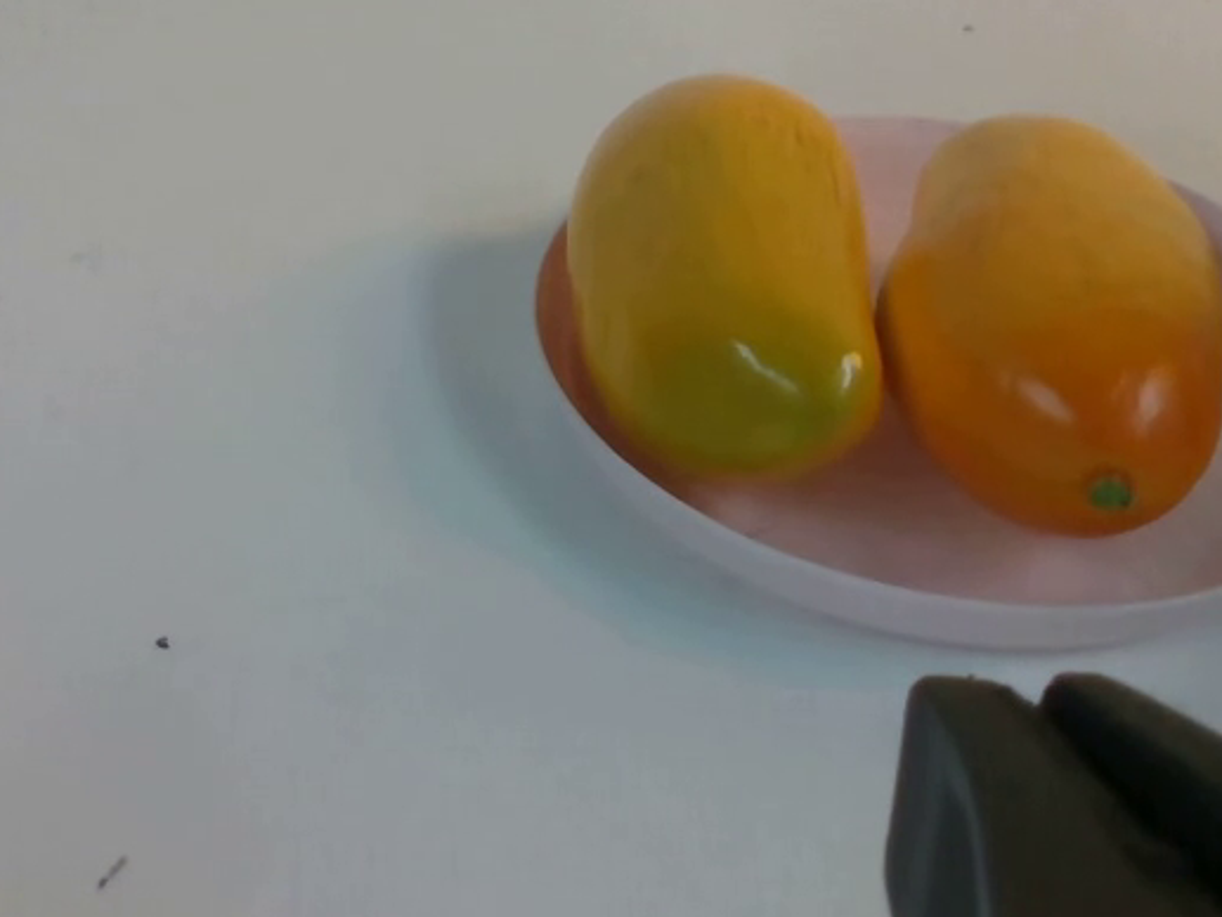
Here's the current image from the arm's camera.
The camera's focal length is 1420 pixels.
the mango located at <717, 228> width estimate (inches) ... 2.4
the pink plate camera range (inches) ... 11.6
